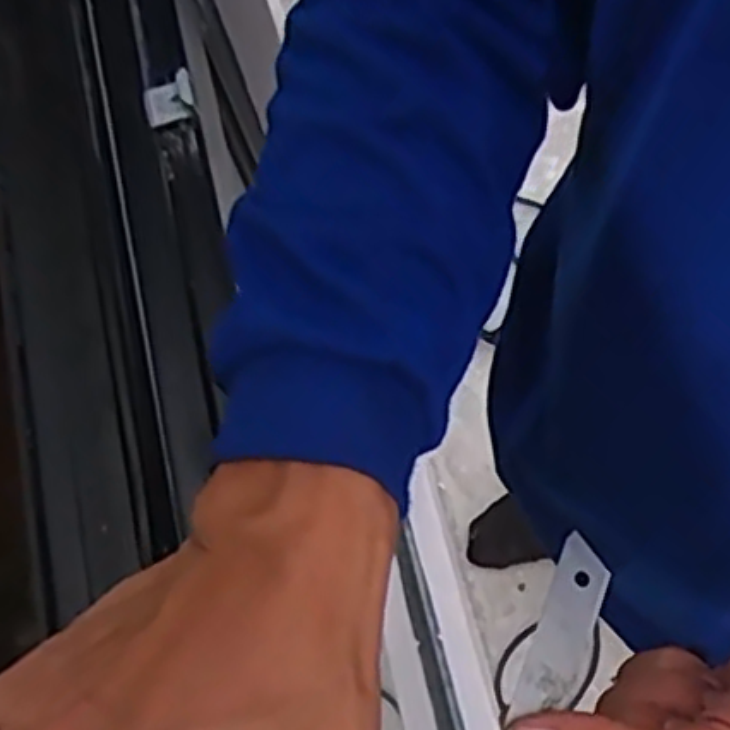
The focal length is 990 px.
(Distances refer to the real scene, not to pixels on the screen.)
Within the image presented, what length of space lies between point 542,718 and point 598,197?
7.38 inches

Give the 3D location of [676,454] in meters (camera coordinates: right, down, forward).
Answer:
(0.114, 0.033, 0.352)

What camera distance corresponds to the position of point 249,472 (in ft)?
0.928

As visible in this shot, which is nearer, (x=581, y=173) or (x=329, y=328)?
(x=329, y=328)

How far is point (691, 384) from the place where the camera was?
1.070 feet

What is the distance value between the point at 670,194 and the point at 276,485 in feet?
0.506

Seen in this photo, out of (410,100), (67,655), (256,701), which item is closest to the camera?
(256,701)

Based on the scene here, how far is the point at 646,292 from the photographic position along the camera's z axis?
339 mm

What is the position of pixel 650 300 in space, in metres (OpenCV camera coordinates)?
(0.099, -0.022, 0.338)

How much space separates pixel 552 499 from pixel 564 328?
0.098 m

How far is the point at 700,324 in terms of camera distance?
0.311 metres

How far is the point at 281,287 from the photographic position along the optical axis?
297mm

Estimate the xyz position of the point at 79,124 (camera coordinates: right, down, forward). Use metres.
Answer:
(-0.109, -0.092, 0.404)

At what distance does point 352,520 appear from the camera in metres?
0.271

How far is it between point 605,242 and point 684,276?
0.052 meters

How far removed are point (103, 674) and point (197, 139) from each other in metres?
0.227

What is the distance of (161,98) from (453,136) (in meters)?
0.152

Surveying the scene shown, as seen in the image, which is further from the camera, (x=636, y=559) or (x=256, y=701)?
(x=636, y=559)

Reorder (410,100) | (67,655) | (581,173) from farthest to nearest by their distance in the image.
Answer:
(581,173) > (410,100) > (67,655)

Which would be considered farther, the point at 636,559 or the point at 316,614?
the point at 636,559

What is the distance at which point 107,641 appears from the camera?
10.35 inches

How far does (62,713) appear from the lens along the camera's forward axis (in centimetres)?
24.3

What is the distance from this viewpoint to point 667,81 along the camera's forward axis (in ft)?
0.971
